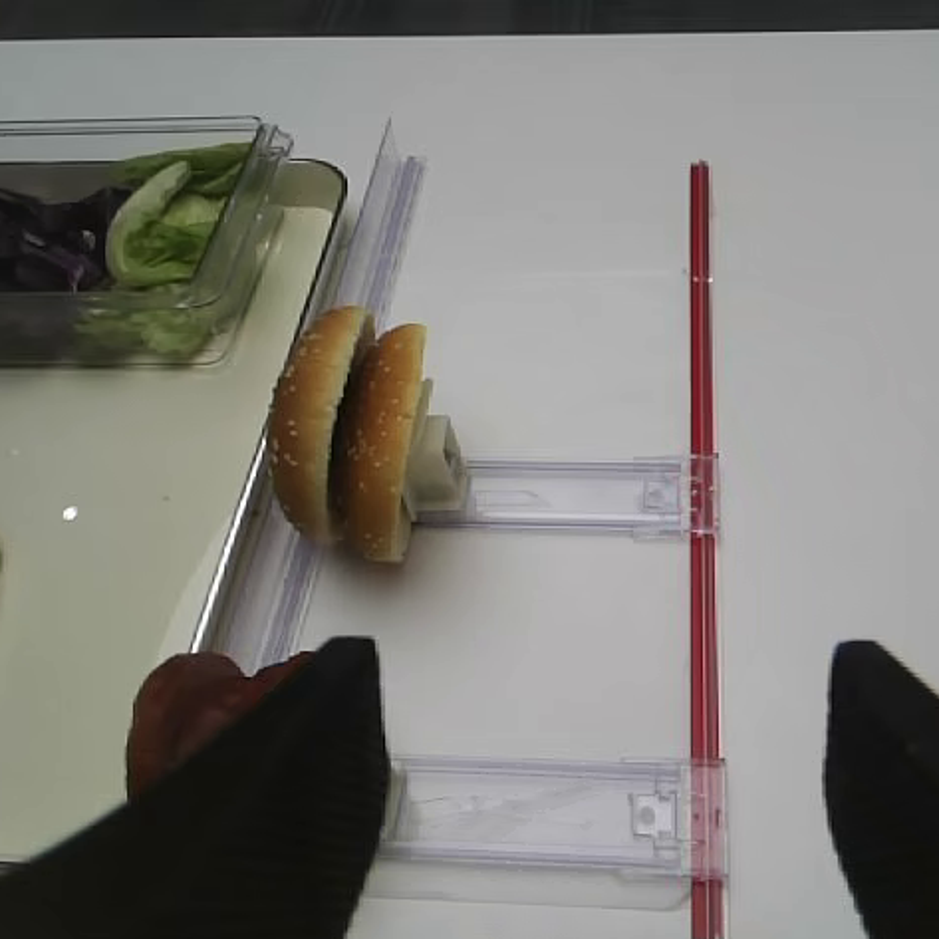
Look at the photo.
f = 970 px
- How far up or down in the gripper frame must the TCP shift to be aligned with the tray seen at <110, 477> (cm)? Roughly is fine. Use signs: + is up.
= -9
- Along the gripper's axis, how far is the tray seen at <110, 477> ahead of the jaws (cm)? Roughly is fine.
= 29
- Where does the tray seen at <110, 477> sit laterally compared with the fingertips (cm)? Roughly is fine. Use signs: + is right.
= -21
